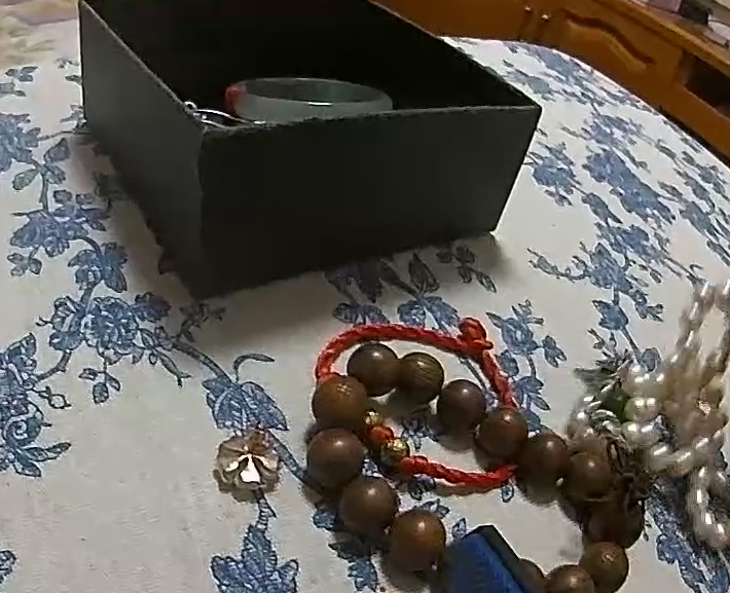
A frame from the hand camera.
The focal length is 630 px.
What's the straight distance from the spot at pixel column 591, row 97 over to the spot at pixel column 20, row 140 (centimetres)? 38.0
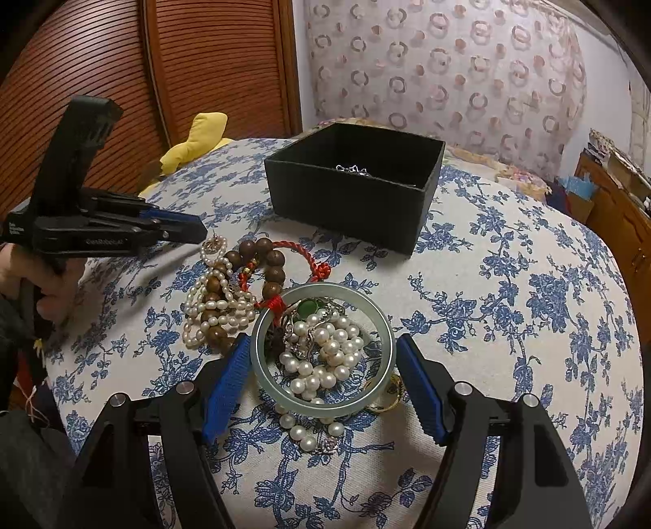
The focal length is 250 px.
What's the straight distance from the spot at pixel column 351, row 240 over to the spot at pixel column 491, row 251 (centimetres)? 12.4
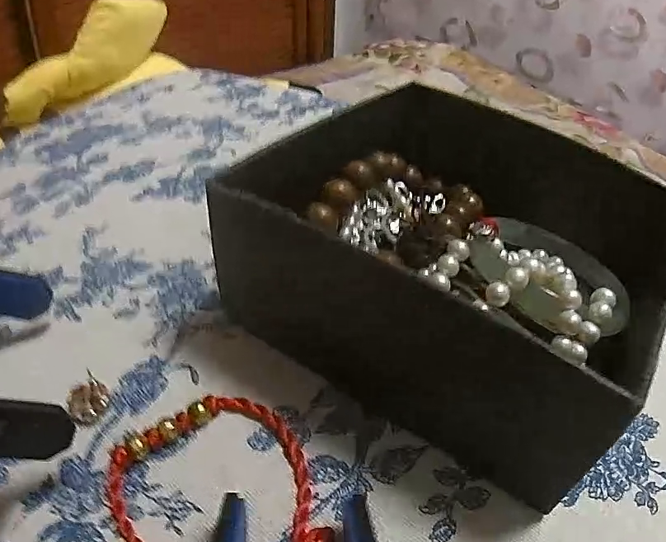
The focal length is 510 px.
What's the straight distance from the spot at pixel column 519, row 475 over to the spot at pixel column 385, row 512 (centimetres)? 3.9
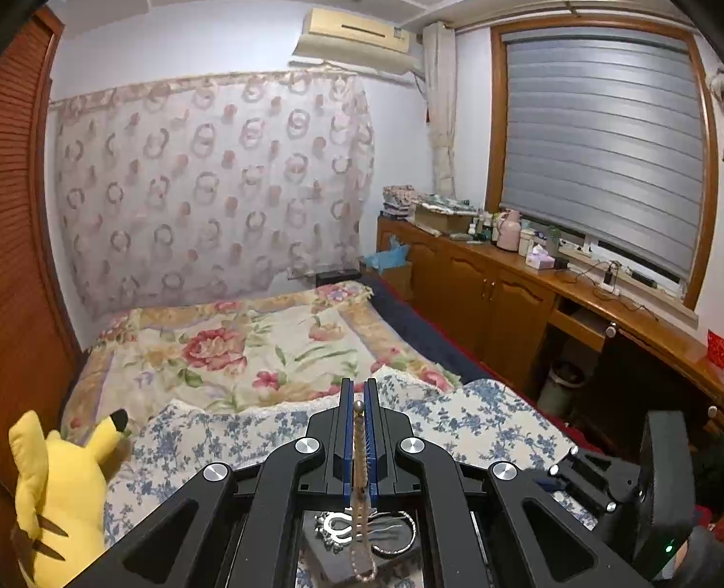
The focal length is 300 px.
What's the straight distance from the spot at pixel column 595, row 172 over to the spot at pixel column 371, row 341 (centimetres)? 156.7
